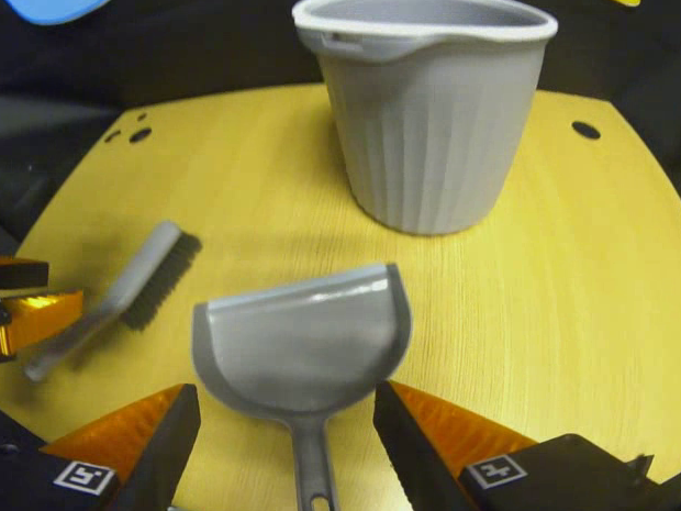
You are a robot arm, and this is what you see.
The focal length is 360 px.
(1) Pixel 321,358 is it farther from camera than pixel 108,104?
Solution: no
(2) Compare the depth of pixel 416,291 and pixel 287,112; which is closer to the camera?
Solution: pixel 416,291
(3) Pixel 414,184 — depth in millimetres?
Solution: 313
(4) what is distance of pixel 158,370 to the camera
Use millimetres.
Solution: 324
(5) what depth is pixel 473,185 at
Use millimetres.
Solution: 306
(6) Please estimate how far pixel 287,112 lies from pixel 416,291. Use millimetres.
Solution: 435
